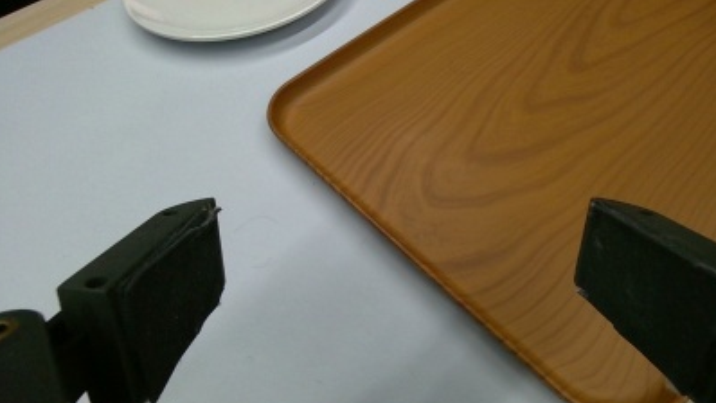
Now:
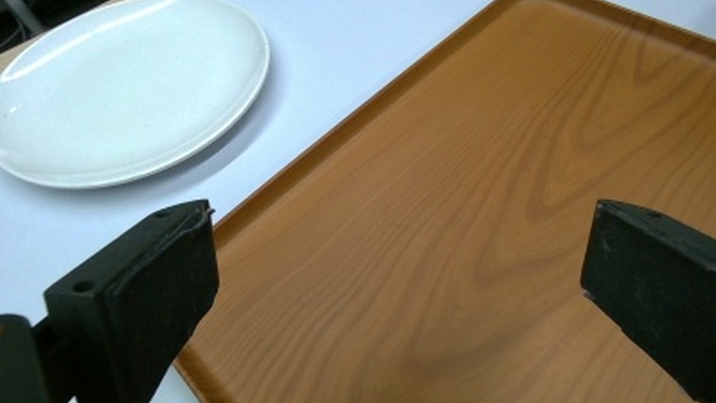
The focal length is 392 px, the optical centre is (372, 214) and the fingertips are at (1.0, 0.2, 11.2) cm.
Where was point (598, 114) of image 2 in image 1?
[634, 2]
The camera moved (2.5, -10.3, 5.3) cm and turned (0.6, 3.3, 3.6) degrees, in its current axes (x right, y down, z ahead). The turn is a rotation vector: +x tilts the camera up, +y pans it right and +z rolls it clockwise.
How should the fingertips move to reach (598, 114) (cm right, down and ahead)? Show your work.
In image 1: (634, 2)
Lens distortion: small
Without the rotation = (634, 2) rotated by (-0.6, -3.3, -3.6) degrees = (588, 0)
Shift in y = 0 - 114 = -114 px
Pixels from centre = 0 - 214 = -214 px
Depth = (focal length · move down - pixels from centre · move ahead) / shift = (392 · (-10.3) - (-214) · 5.3) / (-114) = (-4037.6 - (-1134.2)) / (-114) = -2903.4 / (-114) = 25.5 cm
Right of the camera = (x - centre x) · depth / focal length = (598 - 372) · 25.5 / 392 = 14.7 cm
Down from the camera = (y - centre y) · depth / focal length = (114 - 214) · 25.5 / 392 = -6.5 cm
Offset = (right, down, depth) - fingertips = (14.7, -6.5, 25.5) - (1.0, 0.2, 11.2) = (13.7, -6.7, 14.3) cm
Between the fingers? no
